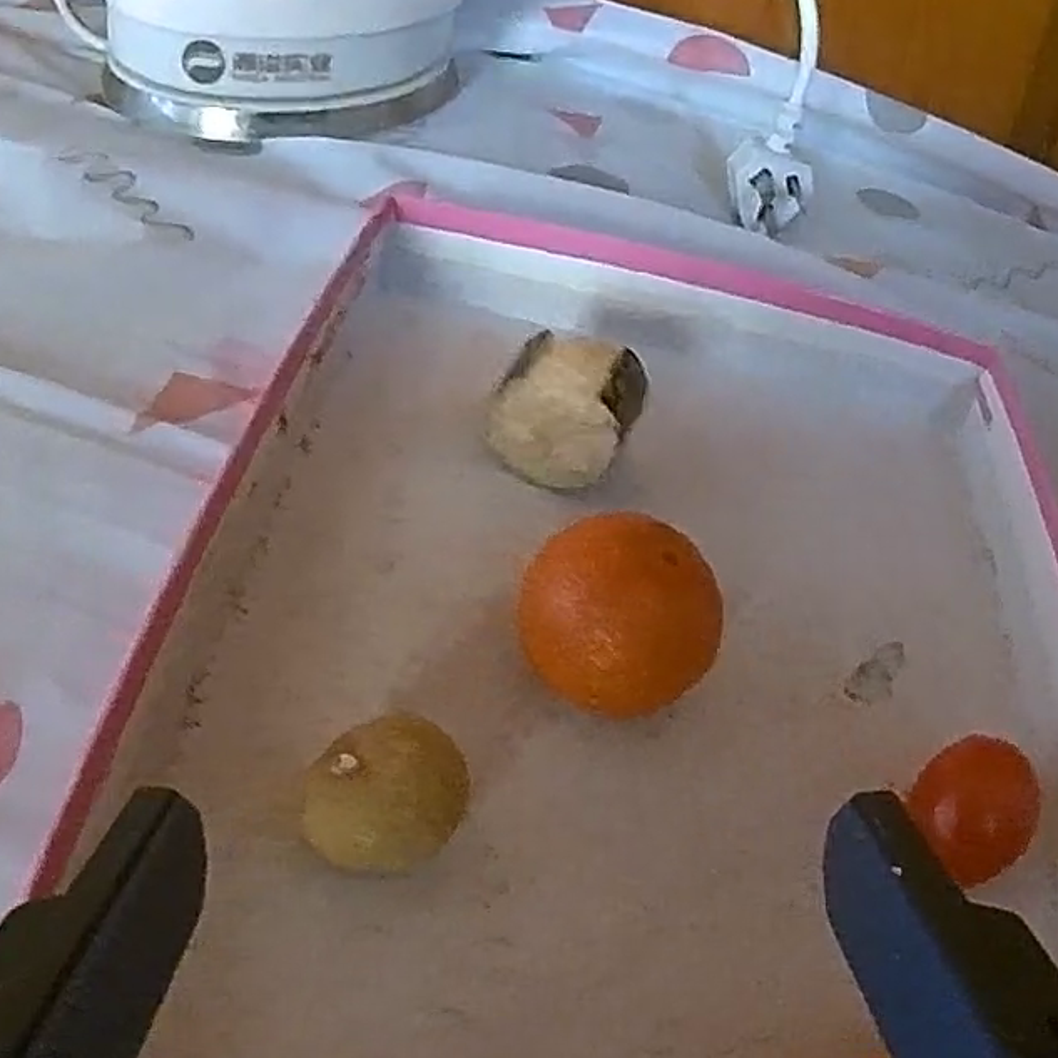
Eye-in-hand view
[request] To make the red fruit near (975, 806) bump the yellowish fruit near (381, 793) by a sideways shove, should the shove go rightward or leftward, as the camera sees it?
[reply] leftward
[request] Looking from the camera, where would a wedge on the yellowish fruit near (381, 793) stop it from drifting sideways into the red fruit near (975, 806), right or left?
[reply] right
